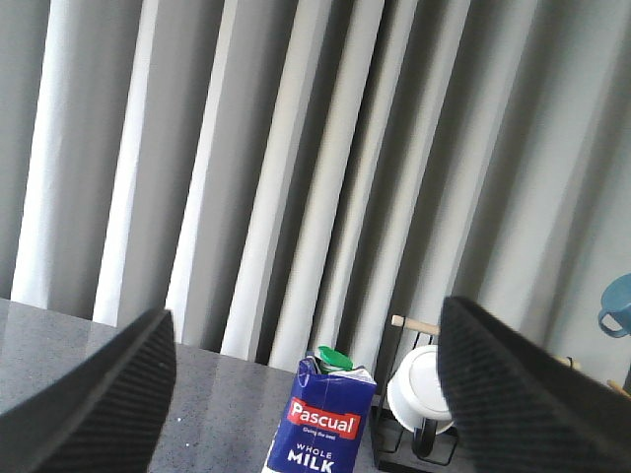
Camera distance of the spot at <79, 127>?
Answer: 0.771 m.
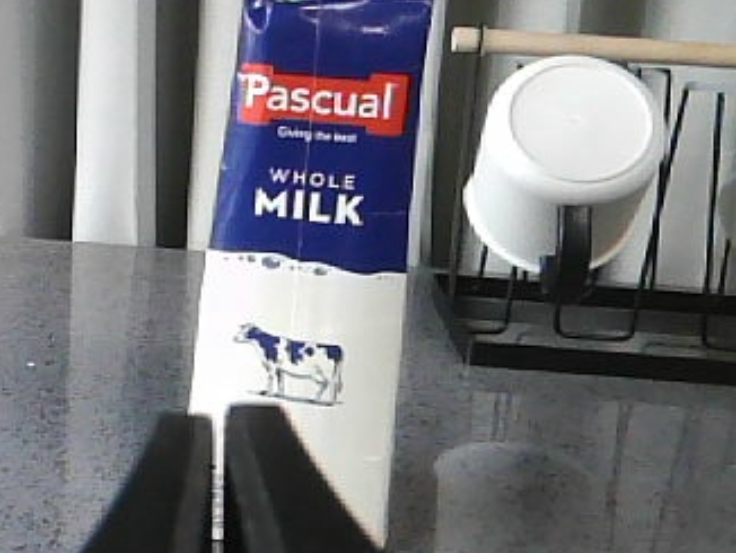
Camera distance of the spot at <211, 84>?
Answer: 0.762 m.
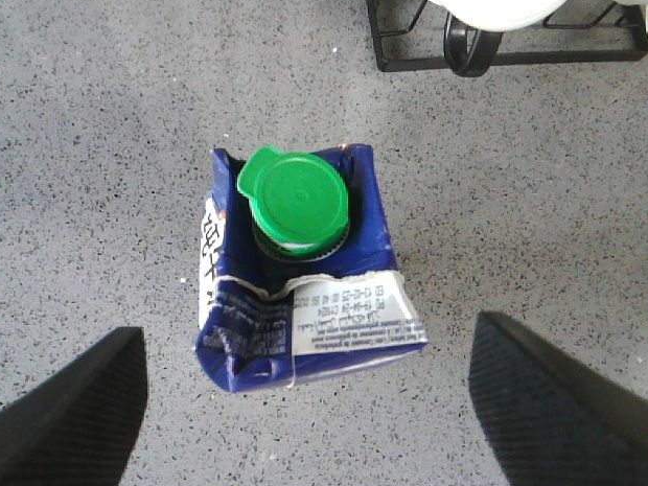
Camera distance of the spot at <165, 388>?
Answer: 0.325 m.
